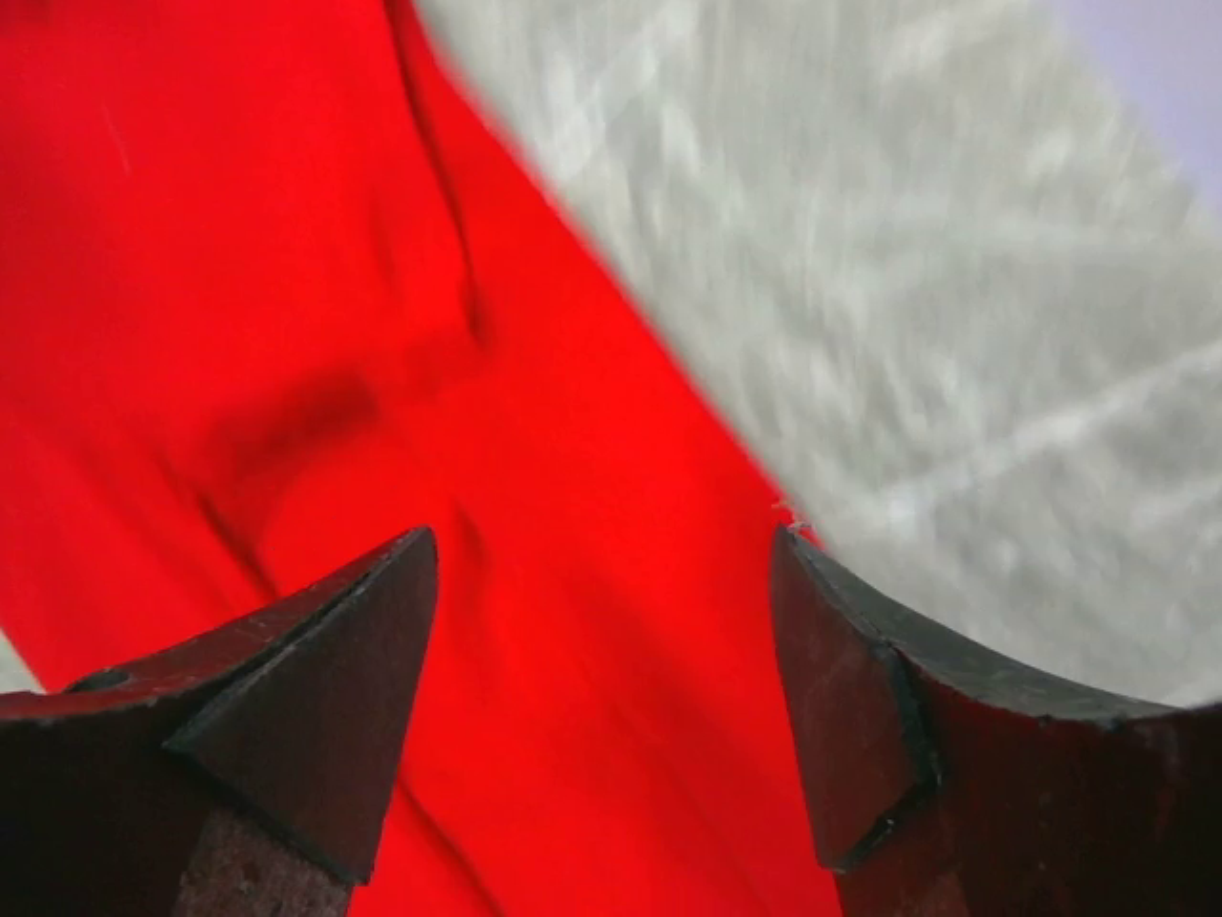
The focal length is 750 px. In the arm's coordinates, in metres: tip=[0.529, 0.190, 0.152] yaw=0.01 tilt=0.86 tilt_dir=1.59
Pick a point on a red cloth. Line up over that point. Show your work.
Red cloth: pixel (308, 329)
Where the gripper would land: (617, 501)
Error right in the picture ≈ -0.108 m
Error up in the picture ≈ 0.060 m
Picture right, in the arm's axes = (cos(yaw), sin(yaw)) = (cos(0.01), sin(0.01)) = (1.000, 0.010)
Picture up, in the arm's axes = (-sin(yaw), cos(yaw)) = (-0.010, 1.000)
Move = error right × picture right + error up × picture up = -0.108 × (1.000, 0.010) + 0.060 × (-0.010, 1.000) = (-0.109, 0.059) m
New position = tip + move = (0.529, 0.190) + (-0.109, 0.059) = (0.420, 0.249) m
Distance to move = √((-0.109)² + 0.059²) = 0.124 m
Lined up before the move (within 0.02 m)? 0.124 ≥ 0.02, so no
